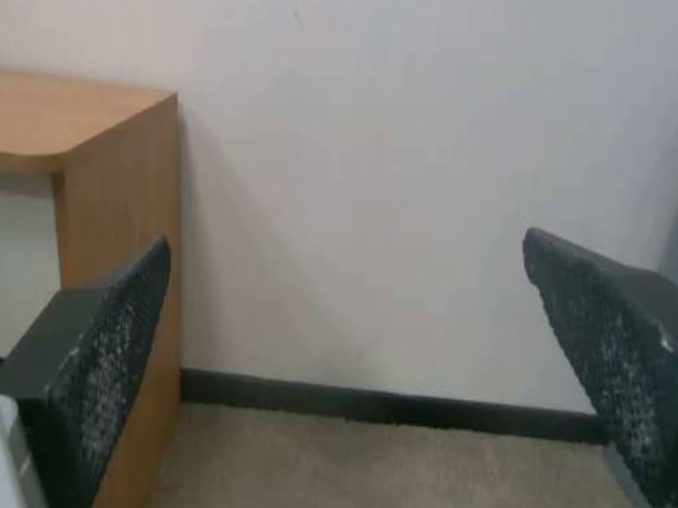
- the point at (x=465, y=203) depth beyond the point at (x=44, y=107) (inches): 10.7
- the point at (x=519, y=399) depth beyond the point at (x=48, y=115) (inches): 16.8
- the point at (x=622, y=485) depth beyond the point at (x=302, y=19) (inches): 6.9
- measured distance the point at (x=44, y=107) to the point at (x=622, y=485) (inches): 40.2
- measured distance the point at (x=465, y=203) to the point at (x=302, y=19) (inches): 13.9
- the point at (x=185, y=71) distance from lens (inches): 25.3
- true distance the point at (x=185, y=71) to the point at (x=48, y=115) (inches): 9.3
